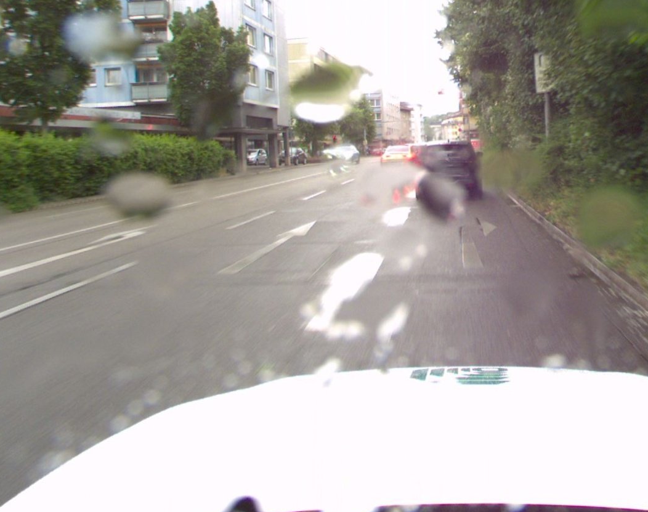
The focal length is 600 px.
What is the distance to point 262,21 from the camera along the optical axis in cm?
4375

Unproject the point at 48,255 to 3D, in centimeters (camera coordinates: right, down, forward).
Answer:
(-396, -11, 1019)

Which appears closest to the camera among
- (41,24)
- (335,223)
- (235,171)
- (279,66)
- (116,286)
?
(116,286)

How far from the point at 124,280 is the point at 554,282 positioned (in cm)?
501

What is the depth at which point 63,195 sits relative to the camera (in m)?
23.7

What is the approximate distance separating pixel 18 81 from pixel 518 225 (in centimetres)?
1987

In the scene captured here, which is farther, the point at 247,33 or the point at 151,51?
the point at 151,51

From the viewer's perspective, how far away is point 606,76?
6520 mm

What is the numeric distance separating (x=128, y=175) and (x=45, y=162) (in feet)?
16.6

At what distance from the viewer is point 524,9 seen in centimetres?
1025

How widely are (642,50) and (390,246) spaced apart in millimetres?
5020

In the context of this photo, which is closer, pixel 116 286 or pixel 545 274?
pixel 545 274

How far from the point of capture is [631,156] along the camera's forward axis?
7.27 metres

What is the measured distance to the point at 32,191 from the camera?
2201cm

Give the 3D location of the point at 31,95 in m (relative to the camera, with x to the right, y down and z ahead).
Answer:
(-10.29, -5.87, 23.63)

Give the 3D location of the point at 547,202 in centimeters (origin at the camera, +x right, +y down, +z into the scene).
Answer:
(452, -100, 1149)

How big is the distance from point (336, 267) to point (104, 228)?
7027mm

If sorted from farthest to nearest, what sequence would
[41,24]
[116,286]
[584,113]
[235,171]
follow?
[235,171]
[41,24]
[584,113]
[116,286]

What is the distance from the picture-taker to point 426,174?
49.2 ft

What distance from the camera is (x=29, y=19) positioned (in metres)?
22.7

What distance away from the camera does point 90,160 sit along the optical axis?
81.1 ft

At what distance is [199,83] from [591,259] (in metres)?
32.8
